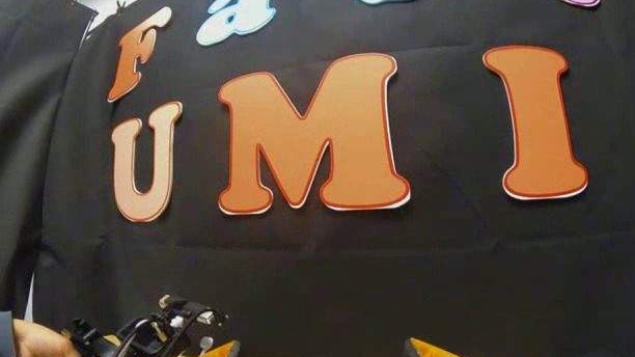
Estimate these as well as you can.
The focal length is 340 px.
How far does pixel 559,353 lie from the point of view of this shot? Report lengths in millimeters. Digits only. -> 378
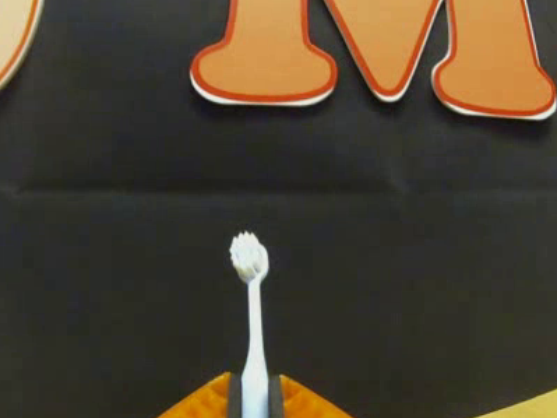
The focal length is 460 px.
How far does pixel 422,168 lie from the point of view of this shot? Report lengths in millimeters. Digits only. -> 404
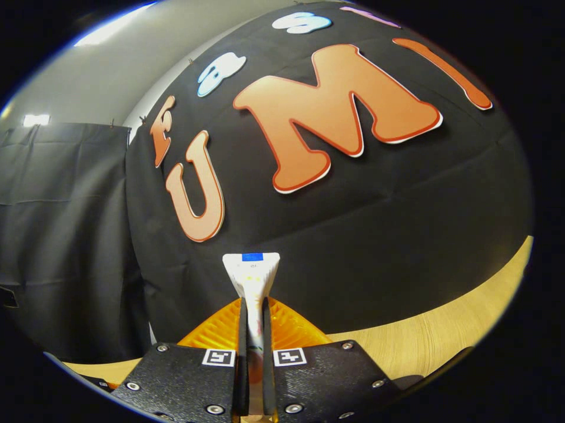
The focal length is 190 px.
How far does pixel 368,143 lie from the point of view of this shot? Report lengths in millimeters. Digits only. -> 267
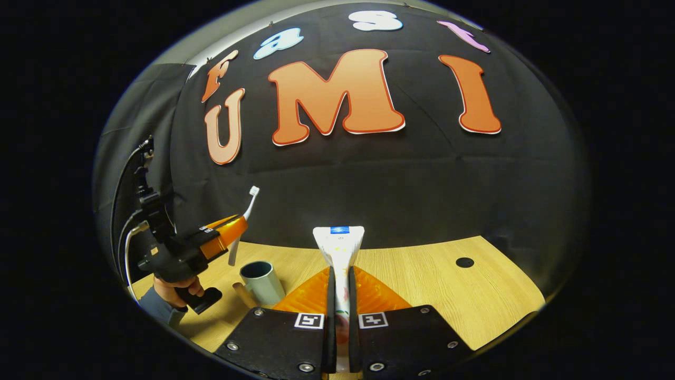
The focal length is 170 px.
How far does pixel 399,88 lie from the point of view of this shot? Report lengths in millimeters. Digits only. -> 309
